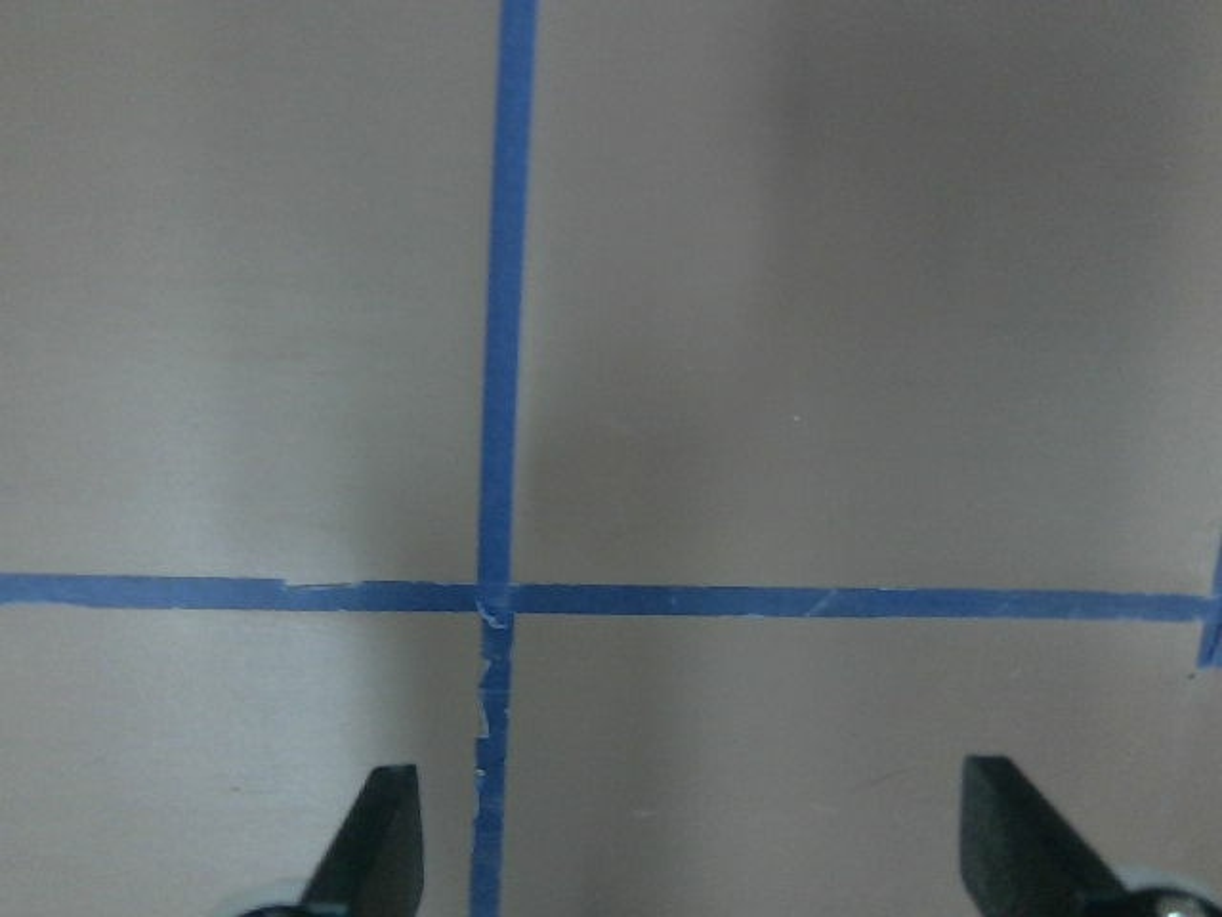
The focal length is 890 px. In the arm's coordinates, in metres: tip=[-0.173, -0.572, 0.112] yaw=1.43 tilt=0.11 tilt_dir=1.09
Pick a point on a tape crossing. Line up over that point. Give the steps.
Tape crossing: pixel (495, 597)
Spot straight below the gripper: (620, 589)
Error right in the image: about -0.039 m
Error up in the image: about -0.001 m
Image right, in the arm's axes = (cos(yaw), sin(yaw)) = (cos(1.43), sin(1.43)) = (0.140, 0.990)
Image up, in the arm's axes = (-sin(yaw), cos(yaw)) = (-0.990, 0.140)
Move = error right * image right + error up * image up = -0.039 * (0.140, 0.990) + (-0.001) * (-0.990, 0.140) = (-0.004, -0.039) m
Target = tip + move = (-0.173, -0.572) + (-0.004, -0.039) = (-0.177, -0.611) m
Length of the move = sqrt((-0.004)^2 + (-0.039)^2) = 0.039 m
Lined up before moving (within 0.02 m)? 0.039 >= 0.02, so no
